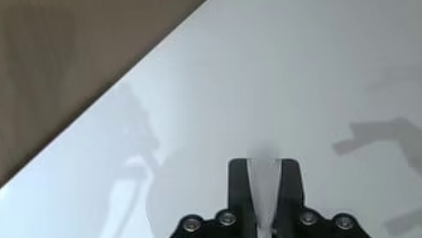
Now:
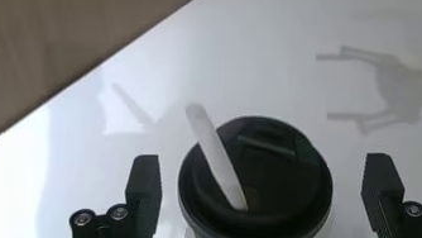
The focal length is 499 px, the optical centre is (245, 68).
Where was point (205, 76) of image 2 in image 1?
[200, 114]
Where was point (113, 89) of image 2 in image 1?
[104, 135]
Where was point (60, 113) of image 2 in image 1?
[49, 167]
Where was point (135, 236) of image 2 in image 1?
on the gripper
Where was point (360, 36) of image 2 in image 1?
[358, 57]
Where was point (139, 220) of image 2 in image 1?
on the gripper
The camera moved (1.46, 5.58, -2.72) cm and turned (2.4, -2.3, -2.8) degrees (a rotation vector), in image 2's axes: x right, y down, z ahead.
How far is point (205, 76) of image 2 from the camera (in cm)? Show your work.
In image 1: (200, 114)
Lens distortion: small
With the camera's turn undone = (200, 114) rotated by (-2.4, 2.3, 2.8) degrees = (217, 133)
Parallax in y = 133 - 76 = 57 px
Pixels from centre = 133 - 68 = 65 px
Depth = (focal length · move down - pixels from centre · move ahead) / parallax = (499 · 5.58 - 65 · (-2.72)) / 57 = (2784.42 - (-176.8)) / 57 = 2961.22 / 57 = 52.0 cm
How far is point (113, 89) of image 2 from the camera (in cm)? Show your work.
In image 1: (104, 135)
Lens distortion: small
With the camera's turn undone = (104, 135) rotated by (-2.4, 2.3, 2.8) degrees = (121, 149)
Parallax in y = 149 - 89 = 60 px
Pixels from centre = 149 - 68 = 81 px
Depth = (focal length · move down - pixels from centre · move ahead) / parallax = (499 · 5.58 - 81 · (-2.72)) / 60 = (2784.42 - (-220.32)) / 60 = 3004.74 / 60 = 50.1 cm
